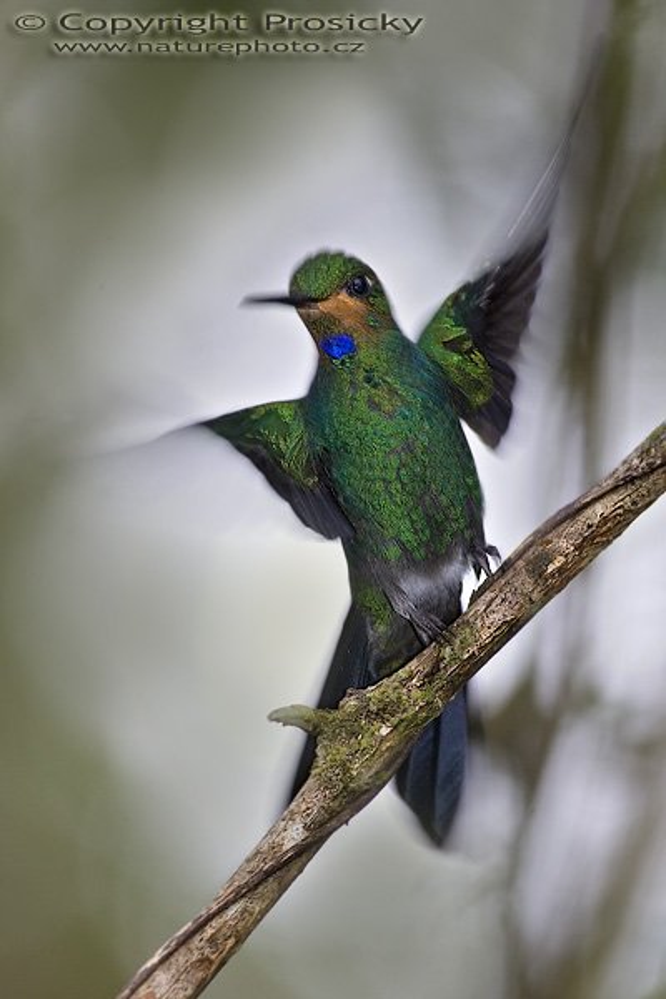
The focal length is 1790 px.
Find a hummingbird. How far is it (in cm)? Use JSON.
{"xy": [398, 467], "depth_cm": 32.0}
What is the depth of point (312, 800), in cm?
29.5
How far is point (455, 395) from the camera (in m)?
0.32
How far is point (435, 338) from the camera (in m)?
0.32
